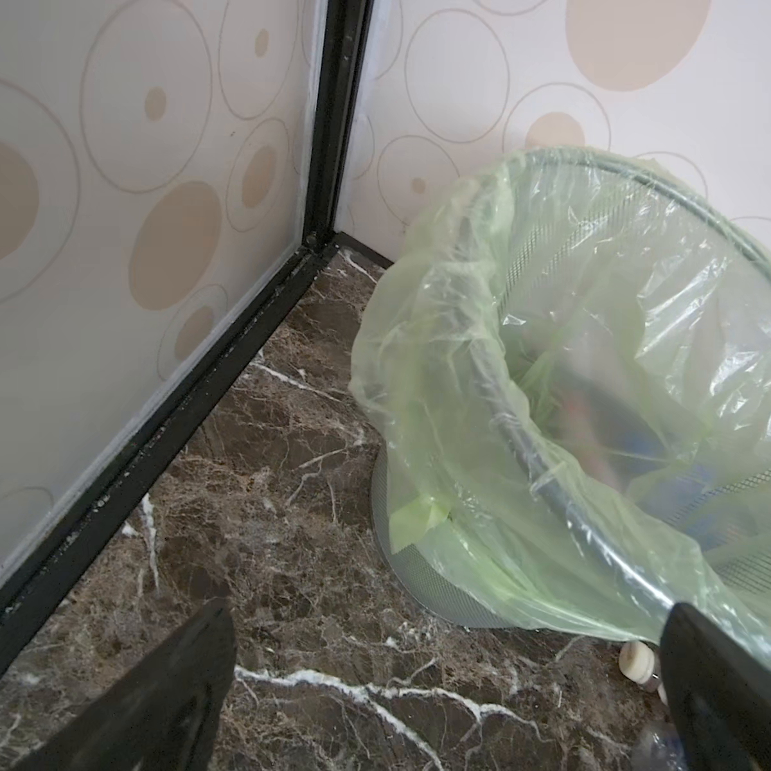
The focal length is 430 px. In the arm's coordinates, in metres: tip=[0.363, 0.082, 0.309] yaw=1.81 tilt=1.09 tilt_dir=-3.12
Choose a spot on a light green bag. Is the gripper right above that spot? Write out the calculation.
Light green bag: pixel (631, 419)
Going straight down, the gripper lands at: (293, 674)
Error right in the picture ≈ 0.208 m
Error up in the picture ≈ 0.153 m
Picture right, in the arm's axes = (cos(yaw), sin(yaw)) = (cos(1.81), sin(1.81)) = (-0.237, 0.972)
Picture up, in the arm's axes = (-sin(yaw), cos(yaw)) = (-0.972, -0.237)
Move = error right × picture right + error up × picture up = 0.208 × (-0.237, 0.972) + 0.153 × (-0.972, -0.237) = (-0.198, 0.166) m
New position = tip + move = (0.363, 0.082) + (-0.198, 0.166) = (0.165, 0.248) m
Length of the move = √((-0.198)² + 0.166²) = 0.258 m
Lined up (within 0.02 m)? 0.258 ≥ 0.02, so no
